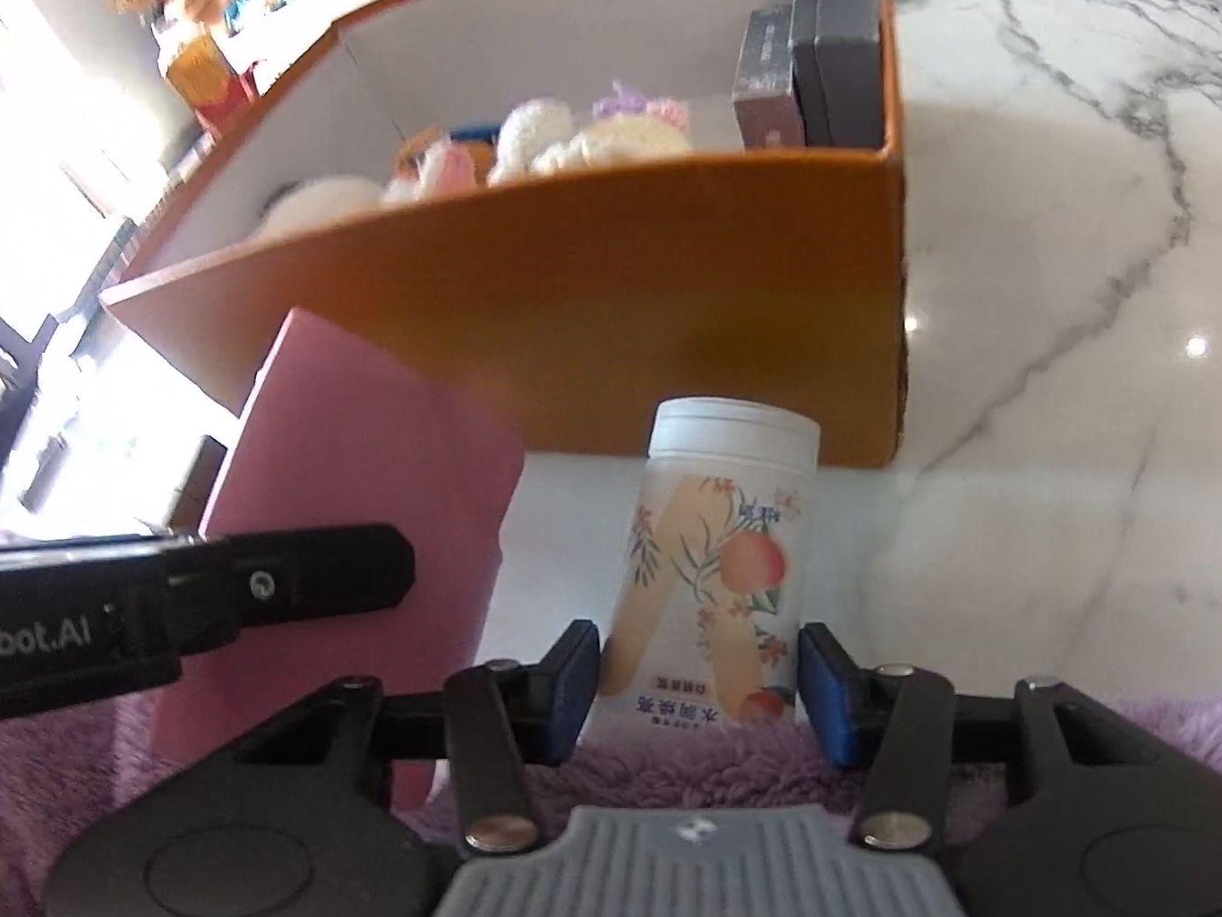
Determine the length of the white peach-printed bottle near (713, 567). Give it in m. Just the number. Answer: 0.066
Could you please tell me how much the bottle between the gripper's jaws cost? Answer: I'm afraid the photo doesn't show what the bottle cost, so I can't tell.
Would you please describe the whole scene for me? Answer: A dark robotic gripper has its jaws on either side of a white bottle printed with fruit and leaves, in front of an open orange-brown box holding soft-looking items and some dark boxes. A pink, flat-sided object stands to the left, and a purple fluffy cloth lies along the bottom. The surface behind is white with grey marble-like veins.
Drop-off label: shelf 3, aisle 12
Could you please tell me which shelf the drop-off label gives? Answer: The drop-off label gives shelf 3.
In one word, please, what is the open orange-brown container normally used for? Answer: Storage
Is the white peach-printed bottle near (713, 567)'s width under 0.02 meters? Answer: No
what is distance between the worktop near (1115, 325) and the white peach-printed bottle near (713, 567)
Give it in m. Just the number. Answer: 0.192
